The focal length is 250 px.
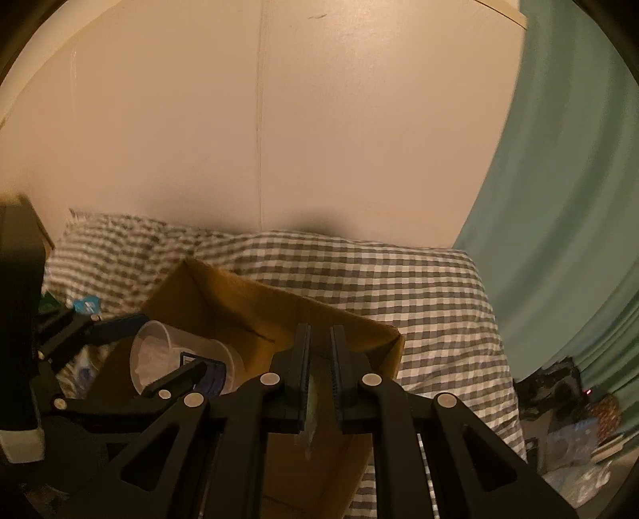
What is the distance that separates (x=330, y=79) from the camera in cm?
21.9

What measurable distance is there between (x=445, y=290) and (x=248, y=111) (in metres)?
0.35

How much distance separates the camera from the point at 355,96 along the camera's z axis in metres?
0.23

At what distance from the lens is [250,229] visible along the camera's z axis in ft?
1.26

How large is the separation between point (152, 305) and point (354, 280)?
23.0 centimetres

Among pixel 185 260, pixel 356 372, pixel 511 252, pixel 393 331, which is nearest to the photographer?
pixel 356 372

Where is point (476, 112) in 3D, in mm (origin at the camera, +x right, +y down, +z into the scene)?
(196, -197, 218)

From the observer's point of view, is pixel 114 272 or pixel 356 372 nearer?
pixel 356 372

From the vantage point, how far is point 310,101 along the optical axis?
24.0 centimetres

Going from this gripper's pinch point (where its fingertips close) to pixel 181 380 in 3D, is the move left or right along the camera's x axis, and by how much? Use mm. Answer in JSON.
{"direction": "left", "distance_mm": 80}

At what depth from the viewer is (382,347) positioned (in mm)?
186

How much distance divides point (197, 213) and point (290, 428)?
15.10 inches

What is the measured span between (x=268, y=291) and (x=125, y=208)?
39.8 centimetres

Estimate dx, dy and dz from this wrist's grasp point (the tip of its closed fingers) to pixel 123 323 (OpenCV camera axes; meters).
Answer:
(-0.141, 0.003, 0.002)

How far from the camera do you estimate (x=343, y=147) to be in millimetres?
281

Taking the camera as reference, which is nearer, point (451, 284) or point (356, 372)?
point (356, 372)

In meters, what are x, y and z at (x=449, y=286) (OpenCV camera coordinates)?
(0.180, 0.025, 0.311)

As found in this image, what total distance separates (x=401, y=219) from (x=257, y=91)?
0.27 meters

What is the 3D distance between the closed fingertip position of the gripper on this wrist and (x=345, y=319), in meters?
0.06

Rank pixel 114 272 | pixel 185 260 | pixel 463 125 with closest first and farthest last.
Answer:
pixel 185 260 → pixel 463 125 → pixel 114 272

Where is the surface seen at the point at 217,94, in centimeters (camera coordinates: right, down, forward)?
(-12.8, -21.7, 23.1)

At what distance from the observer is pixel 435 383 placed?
228mm

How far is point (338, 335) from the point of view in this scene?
0.10 m

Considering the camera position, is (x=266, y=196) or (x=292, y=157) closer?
(x=292, y=157)

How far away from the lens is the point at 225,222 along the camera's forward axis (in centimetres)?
37.6

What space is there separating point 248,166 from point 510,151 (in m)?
0.39

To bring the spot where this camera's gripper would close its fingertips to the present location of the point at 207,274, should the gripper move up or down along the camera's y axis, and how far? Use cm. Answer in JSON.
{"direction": "up", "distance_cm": 3.2}
